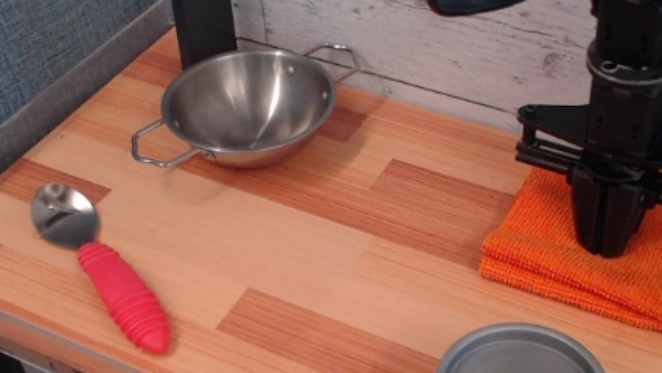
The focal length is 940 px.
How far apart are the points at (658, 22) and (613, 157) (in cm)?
7.3
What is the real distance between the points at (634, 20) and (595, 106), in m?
0.05
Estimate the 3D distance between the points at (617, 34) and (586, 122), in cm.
6.2
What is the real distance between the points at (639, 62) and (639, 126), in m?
0.03
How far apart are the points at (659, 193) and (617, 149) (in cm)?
3.1
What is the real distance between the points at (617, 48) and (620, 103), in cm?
2.6
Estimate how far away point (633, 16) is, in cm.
38.1
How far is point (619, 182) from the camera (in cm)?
45.0
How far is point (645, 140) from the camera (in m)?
0.42
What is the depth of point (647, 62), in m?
0.39
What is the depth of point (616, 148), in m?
0.43
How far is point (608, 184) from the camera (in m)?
0.45
